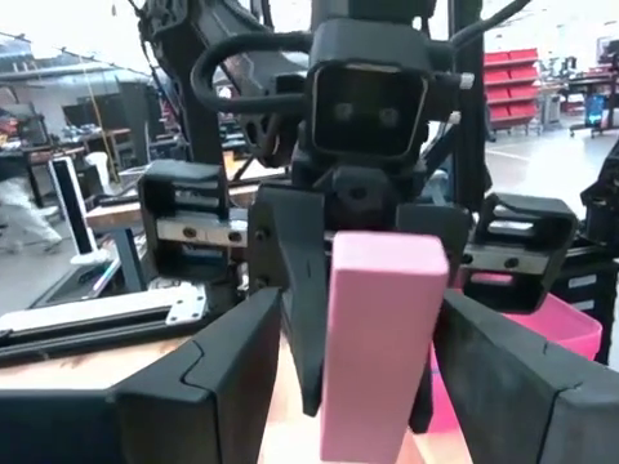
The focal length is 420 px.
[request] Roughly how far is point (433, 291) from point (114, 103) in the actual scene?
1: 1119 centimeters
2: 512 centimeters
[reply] 2
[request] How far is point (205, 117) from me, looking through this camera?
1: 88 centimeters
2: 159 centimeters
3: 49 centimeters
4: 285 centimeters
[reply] 3
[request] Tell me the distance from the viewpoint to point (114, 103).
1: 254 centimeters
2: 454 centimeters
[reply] 2
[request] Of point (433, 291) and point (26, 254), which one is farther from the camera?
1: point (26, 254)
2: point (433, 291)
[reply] 1
